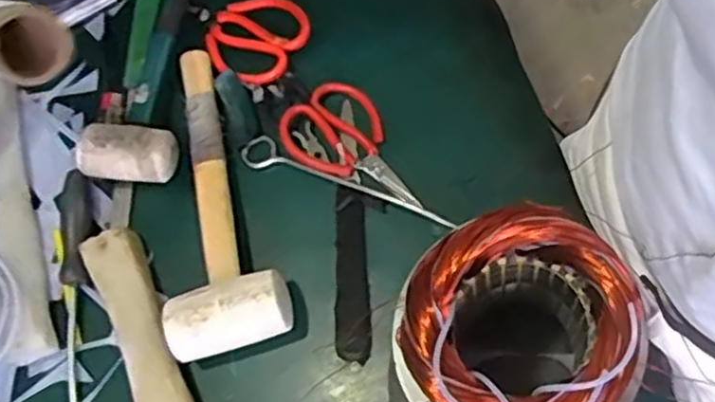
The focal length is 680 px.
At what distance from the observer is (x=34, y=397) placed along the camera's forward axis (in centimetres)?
63.1

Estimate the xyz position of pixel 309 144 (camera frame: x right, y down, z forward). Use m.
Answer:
(-0.037, -0.052, 0.656)

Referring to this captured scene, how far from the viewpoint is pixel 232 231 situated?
630 mm

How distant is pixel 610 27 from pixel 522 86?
0.859 metres

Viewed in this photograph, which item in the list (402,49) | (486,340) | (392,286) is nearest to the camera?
(486,340)

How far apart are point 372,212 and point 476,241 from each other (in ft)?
0.735

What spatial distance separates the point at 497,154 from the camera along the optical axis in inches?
24.60

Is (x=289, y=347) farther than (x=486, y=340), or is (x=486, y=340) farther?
(x=289, y=347)

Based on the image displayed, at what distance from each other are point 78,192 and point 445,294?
392mm

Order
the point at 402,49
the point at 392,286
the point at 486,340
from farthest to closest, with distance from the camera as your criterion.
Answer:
1. the point at 402,49
2. the point at 392,286
3. the point at 486,340

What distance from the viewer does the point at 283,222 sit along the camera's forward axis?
636mm

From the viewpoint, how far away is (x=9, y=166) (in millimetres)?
711

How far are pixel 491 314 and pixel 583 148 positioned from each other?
0.499 ft

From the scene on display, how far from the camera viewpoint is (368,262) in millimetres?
609

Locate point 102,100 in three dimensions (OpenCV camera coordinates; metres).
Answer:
(-0.224, -0.095, 0.713)

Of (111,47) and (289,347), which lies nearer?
(289,347)

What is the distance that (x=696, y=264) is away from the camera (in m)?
0.331

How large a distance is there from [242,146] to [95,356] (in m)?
0.210

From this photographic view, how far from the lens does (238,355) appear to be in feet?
1.962

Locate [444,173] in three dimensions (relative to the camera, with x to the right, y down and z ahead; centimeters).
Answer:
(8.3, -2.6, 63.0)

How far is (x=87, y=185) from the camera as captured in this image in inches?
26.60

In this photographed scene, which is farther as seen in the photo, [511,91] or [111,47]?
[111,47]

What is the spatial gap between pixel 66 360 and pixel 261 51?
1.021 ft
